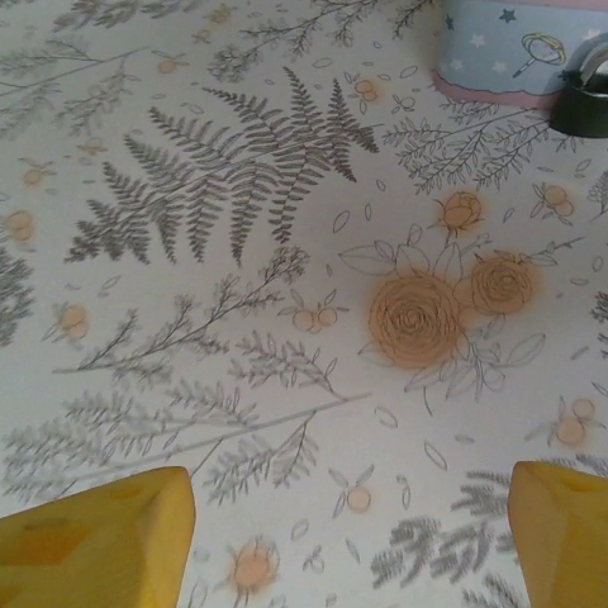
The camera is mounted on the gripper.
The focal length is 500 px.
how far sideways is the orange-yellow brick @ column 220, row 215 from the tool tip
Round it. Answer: I can't spot any orange-yellow brick.
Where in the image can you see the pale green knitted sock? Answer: This photo doesn't show any pale green knitted sock.
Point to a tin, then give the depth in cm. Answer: column 508, row 44, 21 cm
